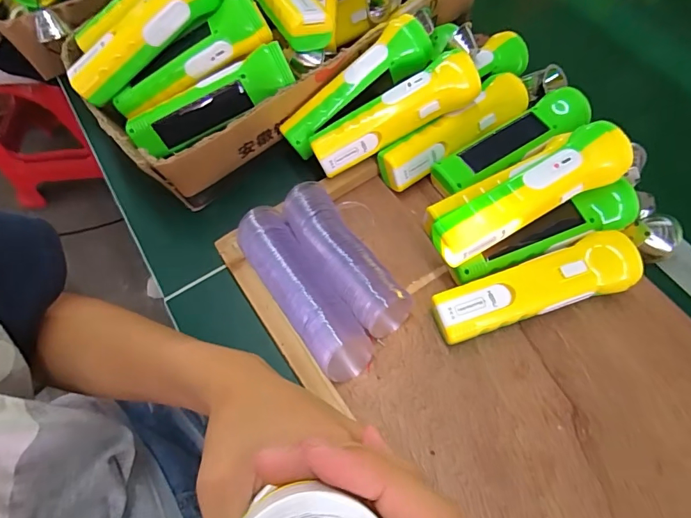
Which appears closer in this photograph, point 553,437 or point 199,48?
point 553,437

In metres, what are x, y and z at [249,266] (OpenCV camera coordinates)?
(-0.086, 0.007, 0.386)

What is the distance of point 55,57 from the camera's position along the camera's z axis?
49.7 cm

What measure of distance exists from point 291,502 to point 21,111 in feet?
5.513

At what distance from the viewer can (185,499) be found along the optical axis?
39.5cm

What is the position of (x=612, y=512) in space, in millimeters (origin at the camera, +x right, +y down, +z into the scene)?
(193, 183, 311)

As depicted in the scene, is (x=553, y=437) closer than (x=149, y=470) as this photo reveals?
Yes

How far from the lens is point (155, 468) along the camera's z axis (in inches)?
15.87

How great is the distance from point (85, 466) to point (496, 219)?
0.354m

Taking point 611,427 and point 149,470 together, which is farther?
point 149,470

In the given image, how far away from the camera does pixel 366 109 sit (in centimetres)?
39.8

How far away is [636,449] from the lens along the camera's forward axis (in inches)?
12.95

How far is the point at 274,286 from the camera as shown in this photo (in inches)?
14.76

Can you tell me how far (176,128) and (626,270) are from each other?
41.5 cm

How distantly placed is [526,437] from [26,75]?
114.7 cm

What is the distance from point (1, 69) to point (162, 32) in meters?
0.777

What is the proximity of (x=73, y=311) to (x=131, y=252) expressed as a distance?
2.966 feet

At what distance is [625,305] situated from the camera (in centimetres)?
37.3

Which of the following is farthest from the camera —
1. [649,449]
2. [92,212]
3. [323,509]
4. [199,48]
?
[92,212]

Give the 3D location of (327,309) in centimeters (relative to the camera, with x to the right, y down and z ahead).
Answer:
(-1.5, 4.0, 34.6)

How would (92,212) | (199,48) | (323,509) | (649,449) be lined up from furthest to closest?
(92,212) → (199,48) → (649,449) → (323,509)

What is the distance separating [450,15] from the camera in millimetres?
493

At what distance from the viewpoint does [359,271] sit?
356 millimetres
